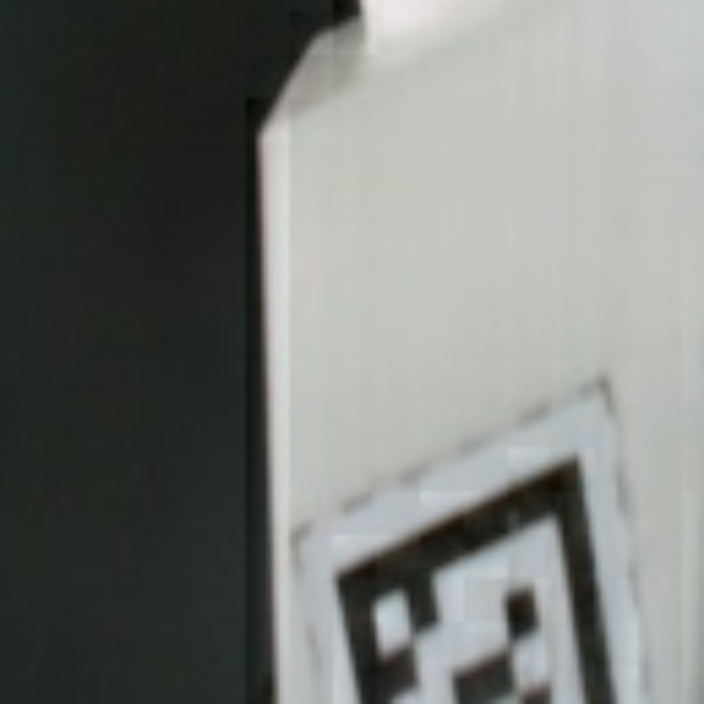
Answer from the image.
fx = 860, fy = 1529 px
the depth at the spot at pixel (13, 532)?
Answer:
182 mm.
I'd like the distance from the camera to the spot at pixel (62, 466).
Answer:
180 mm.
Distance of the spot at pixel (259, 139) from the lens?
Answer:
172 mm.
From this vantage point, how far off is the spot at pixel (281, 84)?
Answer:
170 mm.
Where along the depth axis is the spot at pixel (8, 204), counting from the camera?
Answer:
174 mm.
